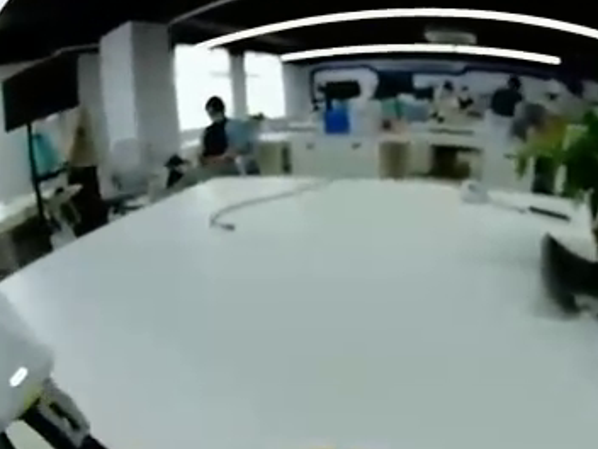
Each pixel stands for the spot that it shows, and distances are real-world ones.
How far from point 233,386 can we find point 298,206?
0.615 m

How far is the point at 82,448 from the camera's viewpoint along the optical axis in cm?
18.2

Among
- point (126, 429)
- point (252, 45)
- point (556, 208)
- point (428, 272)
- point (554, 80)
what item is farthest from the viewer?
point (252, 45)

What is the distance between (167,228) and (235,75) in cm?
458.1

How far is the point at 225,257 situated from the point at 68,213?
6.172 ft

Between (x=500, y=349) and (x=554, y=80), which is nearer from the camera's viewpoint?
(x=500, y=349)

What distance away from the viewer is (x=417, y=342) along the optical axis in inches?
13.97

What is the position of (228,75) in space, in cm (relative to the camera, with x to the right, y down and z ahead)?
(-103.0, -214.0, 477.2)

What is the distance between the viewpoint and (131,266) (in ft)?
2.118

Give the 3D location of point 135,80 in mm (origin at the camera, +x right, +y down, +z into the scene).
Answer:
(-1722, -1543, 3281)

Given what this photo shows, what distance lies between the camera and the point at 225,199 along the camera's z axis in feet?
3.481

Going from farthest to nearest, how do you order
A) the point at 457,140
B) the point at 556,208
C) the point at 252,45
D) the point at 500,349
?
the point at 252,45, the point at 457,140, the point at 556,208, the point at 500,349

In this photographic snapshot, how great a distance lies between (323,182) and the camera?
115.4cm

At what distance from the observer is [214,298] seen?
0.493 m

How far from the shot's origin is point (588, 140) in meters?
0.390

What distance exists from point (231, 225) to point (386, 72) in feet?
13.895

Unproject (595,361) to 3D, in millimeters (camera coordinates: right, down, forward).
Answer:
(320, 137, 269)

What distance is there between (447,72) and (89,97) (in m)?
4.339

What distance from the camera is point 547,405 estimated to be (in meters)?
0.236

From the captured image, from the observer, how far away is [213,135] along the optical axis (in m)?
2.915

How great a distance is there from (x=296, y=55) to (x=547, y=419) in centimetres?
527.8

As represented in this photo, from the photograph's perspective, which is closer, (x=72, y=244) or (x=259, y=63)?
(x=72, y=244)

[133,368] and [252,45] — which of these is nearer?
[133,368]
